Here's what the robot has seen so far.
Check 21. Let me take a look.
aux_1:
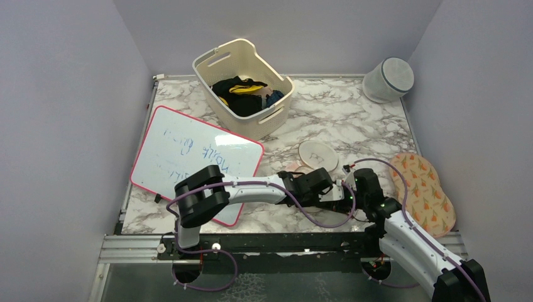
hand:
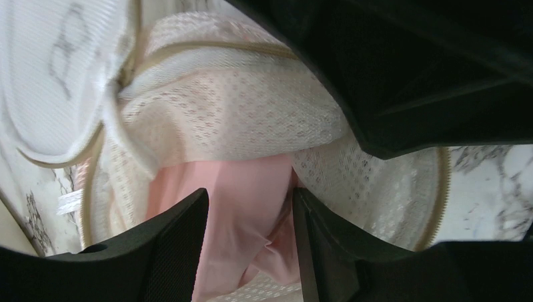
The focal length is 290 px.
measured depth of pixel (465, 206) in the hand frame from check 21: 15.2 centimeters
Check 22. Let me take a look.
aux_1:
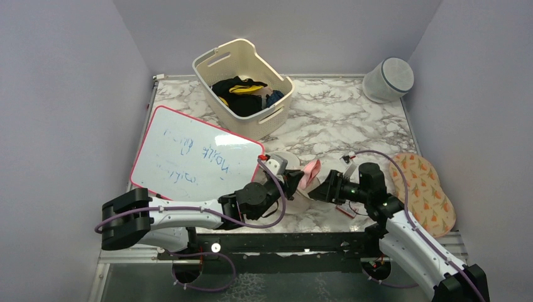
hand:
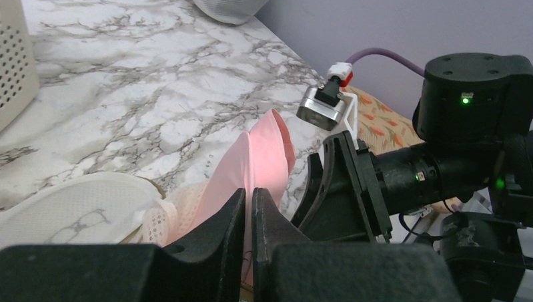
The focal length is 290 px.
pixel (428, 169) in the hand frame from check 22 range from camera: 23.5 centimeters
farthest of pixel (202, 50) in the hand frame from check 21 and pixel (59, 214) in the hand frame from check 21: pixel (59, 214) in the hand frame from check 21
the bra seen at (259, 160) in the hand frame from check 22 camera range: 16.1 centimeters
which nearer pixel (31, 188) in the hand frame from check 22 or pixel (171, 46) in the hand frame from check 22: pixel (31, 188) in the hand frame from check 22
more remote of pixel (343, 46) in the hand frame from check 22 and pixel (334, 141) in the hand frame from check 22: pixel (343, 46) in the hand frame from check 22
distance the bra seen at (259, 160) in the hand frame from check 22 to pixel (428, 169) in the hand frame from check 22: 15.5 centimeters
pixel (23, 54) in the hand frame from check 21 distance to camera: 22.7 centimeters
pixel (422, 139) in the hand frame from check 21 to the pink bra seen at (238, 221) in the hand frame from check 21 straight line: 9.0 centimeters
